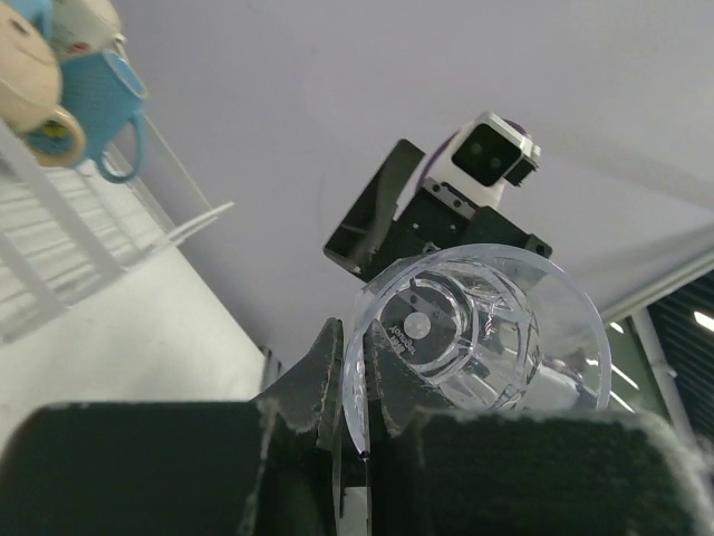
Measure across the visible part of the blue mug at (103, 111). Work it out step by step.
Actual span ≈ 12.4 cm
Endpoints: (102, 52), (106, 179)
Apparent span = √((106 − 102)² + (179 − 52)²) = 127 px
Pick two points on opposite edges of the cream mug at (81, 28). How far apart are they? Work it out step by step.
Actual span ≈ 6.9 cm
Endpoints: (53, 31), (121, 26)
Apparent span = √((121 − 53)² + (31 − 26)²) = 68 px
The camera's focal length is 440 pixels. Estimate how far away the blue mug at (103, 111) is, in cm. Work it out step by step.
Depth = focal length × actual span / apparent span = 440 × 12.4 / 127 = 43.0 cm
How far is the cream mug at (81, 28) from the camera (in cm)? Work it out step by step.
Depth = focal length × actual span / apparent span = 440 × 6.9 / 68 = 44.6 cm
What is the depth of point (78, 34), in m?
0.420
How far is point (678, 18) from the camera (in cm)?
63.9
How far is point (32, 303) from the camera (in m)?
0.362
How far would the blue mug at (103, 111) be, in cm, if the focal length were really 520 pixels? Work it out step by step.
Depth = focal length × actual span / apparent span = 520 × 12.4 / 127 = 50.8 cm
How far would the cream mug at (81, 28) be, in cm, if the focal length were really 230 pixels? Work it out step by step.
Depth = focal length × actual span / apparent span = 230 × 6.9 / 68 = 23.3 cm
